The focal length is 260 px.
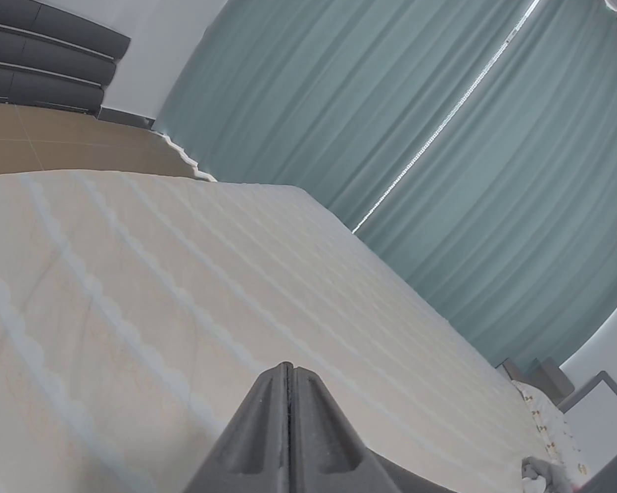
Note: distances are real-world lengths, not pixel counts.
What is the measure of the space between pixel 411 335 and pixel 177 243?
590 millimetres

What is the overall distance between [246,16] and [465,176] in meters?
1.698

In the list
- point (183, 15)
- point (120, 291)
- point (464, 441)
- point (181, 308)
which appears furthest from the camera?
point (183, 15)

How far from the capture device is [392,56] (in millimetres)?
1176

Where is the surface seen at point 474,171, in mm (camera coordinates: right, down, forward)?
(872, -384, 1184)

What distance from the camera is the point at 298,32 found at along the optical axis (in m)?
1.280

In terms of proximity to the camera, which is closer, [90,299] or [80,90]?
[90,299]

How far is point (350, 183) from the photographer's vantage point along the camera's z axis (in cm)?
138.6

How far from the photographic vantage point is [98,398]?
0.411 ft

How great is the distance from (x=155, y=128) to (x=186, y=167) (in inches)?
20.73

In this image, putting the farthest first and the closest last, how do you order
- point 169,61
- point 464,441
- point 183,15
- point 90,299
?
point 169,61 → point 183,15 → point 464,441 → point 90,299

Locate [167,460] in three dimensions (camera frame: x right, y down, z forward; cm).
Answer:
(-9.1, 14.5, 12.6)

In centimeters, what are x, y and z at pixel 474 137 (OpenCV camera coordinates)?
(87.1, -55.7, 114.4)

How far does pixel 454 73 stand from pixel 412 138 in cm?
44.5

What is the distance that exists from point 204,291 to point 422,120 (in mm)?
1378

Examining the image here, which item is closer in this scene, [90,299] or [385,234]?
[90,299]

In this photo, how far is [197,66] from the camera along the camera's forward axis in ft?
4.835

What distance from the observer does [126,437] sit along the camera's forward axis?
0.393ft

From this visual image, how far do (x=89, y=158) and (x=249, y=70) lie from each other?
3.576 feet

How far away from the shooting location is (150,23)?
1.069 m

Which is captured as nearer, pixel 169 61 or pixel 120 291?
pixel 120 291

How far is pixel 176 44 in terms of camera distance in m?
1.300

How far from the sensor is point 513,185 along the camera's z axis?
44.73 inches
